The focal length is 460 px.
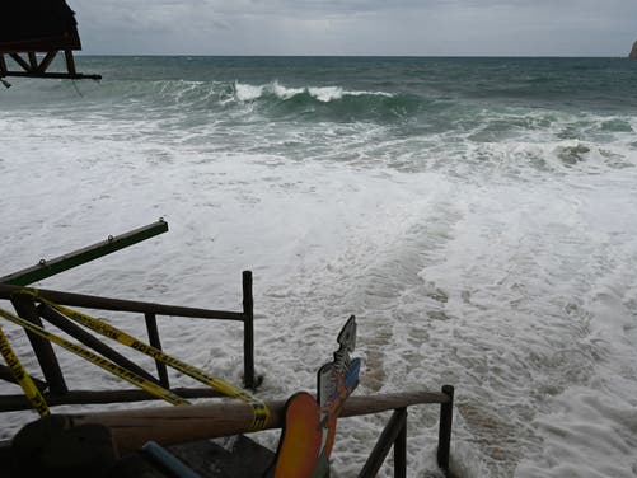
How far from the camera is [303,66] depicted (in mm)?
79592

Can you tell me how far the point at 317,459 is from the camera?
140 centimetres

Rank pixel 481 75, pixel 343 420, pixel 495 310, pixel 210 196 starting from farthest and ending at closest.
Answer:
1. pixel 481 75
2. pixel 210 196
3. pixel 495 310
4. pixel 343 420

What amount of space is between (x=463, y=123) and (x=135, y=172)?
50.8ft

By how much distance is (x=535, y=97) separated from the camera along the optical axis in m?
33.0

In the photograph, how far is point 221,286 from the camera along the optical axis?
702 centimetres

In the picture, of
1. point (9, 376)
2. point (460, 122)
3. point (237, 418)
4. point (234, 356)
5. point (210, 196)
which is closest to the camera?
point (237, 418)

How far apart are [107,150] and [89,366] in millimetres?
11690

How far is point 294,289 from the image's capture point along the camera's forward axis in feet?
22.6

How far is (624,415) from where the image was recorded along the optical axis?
14.7ft

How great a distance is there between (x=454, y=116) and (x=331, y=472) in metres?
22.7

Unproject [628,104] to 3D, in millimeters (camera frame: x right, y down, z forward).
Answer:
(18868, -8157, 27547)

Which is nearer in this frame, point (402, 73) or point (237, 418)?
point (237, 418)

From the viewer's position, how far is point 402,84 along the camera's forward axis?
42.4 meters

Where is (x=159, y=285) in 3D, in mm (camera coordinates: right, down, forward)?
(-2416, 706, 6962)

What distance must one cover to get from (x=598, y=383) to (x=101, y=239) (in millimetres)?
7979

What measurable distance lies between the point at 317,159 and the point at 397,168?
2.66 m

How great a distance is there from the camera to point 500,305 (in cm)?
643

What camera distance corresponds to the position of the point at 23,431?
0.82 metres

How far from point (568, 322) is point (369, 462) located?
4747 millimetres

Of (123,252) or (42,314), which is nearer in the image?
(42,314)

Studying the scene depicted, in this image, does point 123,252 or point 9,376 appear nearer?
point 9,376

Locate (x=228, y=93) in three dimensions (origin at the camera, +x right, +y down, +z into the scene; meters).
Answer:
(-6.20, -10.01, 31.41)
